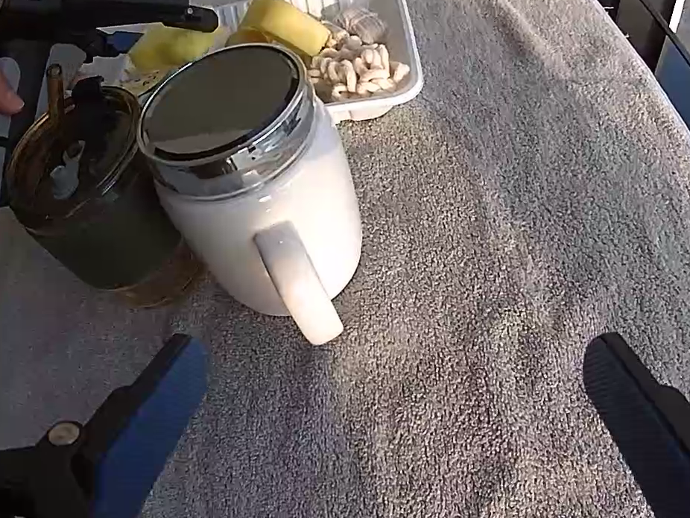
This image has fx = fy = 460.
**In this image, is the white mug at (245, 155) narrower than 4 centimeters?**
No

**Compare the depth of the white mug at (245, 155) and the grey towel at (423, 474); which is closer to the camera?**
white mug

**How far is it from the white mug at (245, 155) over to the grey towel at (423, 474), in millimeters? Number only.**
156

